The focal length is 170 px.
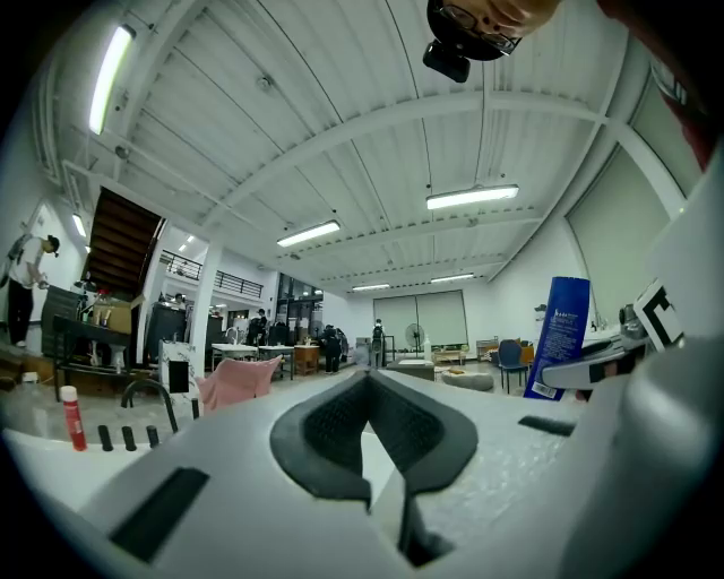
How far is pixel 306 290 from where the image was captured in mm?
5927

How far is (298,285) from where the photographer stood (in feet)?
19.757

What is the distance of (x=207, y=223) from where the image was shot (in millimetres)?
2184

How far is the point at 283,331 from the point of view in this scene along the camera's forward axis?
13.753 ft

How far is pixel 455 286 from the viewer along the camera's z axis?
18.366 feet

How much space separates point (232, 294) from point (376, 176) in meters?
6.384

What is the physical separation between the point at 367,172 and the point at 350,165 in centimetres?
22.1

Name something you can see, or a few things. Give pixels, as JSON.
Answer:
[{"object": "bottle", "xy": [560, 323]}]

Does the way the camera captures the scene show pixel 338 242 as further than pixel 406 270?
No

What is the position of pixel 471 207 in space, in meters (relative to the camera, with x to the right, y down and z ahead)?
(1.727, -1.230, 2.323)

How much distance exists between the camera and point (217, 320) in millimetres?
2657

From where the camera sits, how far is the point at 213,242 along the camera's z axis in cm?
249.2

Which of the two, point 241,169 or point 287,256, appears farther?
point 287,256

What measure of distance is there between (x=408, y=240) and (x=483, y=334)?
14.604ft

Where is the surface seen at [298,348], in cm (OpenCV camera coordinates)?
(-172.9, 172.8, 428.0)

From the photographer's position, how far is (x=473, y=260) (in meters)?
4.085

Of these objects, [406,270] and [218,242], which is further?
[406,270]

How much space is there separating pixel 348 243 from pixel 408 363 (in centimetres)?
238.6
